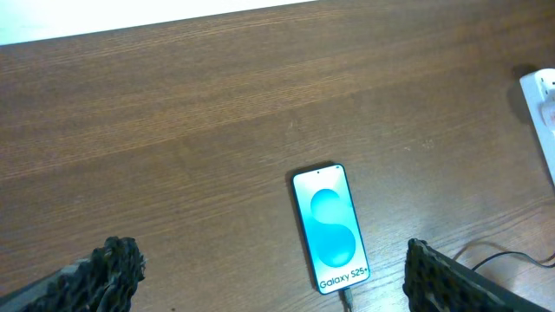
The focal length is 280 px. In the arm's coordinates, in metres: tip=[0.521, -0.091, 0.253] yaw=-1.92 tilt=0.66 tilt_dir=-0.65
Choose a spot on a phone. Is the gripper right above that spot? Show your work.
Phone: pixel (321, 185)
Where the gripper would land: (228, 217)
Error right in the image ≈ 0.118 m
Error up in the image ≈ 0.043 m
Image right, in the arm's axes = (cos(yaw), sin(yaw)) = (cos(-1.92), sin(-1.92)) = (-0.342, -0.940)
Image up, in the arm's axes = (-sin(yaw), cos(yaw)) = (0.940, -0.342)
Move = error right × image right + error up × image up = 0.118 × (-0.342, -0.940) + 0.043 × (0.940, -0.342) = (0.000, -0.126) m
New position = tip + move = (0.521, -0.091) + (0.000, -0.126) = (0.521, -0.217) m
Length of the move = √(0.000² + (-0.126)²) = 0.126 m
Lined up (within 0.02 m)? 0.126 ≥ 0.02, so no
